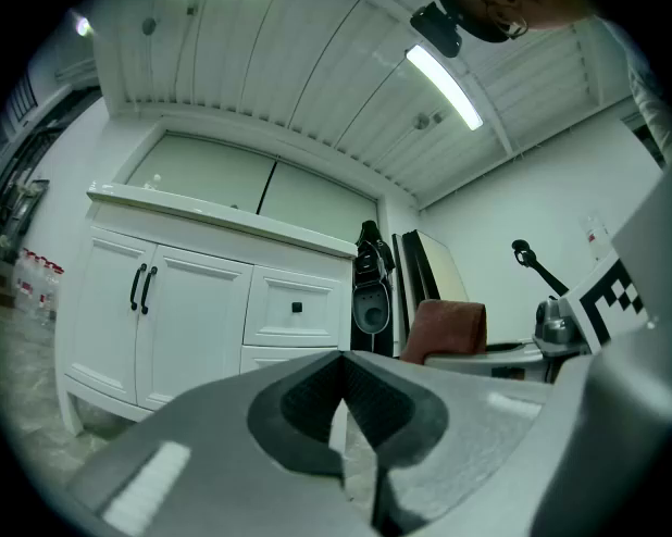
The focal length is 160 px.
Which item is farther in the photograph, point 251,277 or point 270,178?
point 270,178

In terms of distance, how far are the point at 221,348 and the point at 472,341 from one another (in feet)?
1.651

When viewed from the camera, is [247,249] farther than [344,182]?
No

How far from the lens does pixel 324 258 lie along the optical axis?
58.1cm

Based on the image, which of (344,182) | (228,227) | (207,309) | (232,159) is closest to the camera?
(207,309)

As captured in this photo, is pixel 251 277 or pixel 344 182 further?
pixel 344 182

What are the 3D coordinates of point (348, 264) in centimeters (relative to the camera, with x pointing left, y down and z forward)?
(-4.8, -1.5, 62.7)

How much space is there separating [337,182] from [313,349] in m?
2.562

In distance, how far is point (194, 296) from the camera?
0.353 m

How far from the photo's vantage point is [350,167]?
230.4cm

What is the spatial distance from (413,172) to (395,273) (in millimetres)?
1781

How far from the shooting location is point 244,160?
1.784 m

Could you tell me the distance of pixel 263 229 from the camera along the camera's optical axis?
45.9 cm

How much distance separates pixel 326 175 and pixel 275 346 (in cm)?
255.3

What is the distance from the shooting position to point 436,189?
257.0cm

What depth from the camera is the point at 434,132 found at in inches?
63.42

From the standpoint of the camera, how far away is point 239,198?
1646 millimetres

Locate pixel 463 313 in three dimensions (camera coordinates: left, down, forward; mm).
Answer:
(-106, 37, 112)

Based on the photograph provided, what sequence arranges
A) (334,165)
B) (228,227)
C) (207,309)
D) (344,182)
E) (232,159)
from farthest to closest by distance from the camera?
(344,182) > (334,165) > (232,159) > (228,227) > (207,309)

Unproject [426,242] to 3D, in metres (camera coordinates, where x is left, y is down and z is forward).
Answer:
(-1.246, -0.353, 2.064)

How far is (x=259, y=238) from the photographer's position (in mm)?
482

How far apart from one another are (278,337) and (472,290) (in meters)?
2.640

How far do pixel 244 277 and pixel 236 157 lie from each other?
226.9 cm
